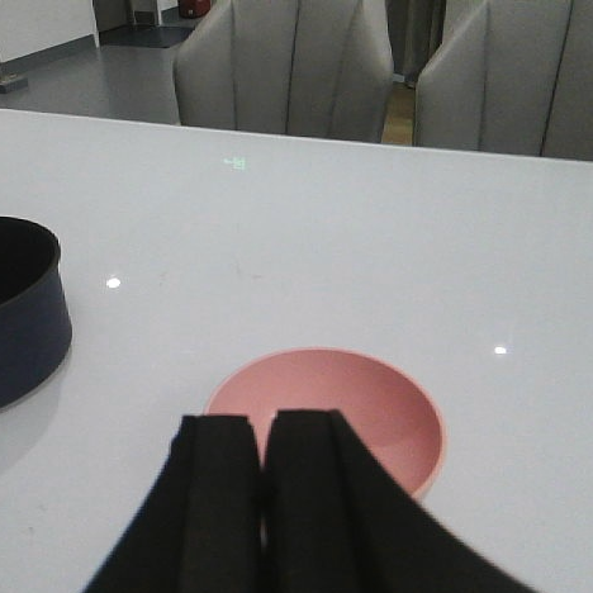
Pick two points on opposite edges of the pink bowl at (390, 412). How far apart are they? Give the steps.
Physical span: about 13.0 cm
Opposite edges: (226, 380), (445, 441)
Apparent span = sqrt((445 - 226)^2 + (441 - 380)^2) = 227 px
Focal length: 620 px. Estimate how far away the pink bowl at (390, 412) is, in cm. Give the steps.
Depth = focal length * physical span / apparent span = 620 * 13.0 / 227 = 35.5 cm
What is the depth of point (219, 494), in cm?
8.6
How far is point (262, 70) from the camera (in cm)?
138.0
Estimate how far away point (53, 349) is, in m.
0.477
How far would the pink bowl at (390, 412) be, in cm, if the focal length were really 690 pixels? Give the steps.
Depth = focal length * physical span / apparent span = 690 * 13.0 / 227 = 39.5 cm
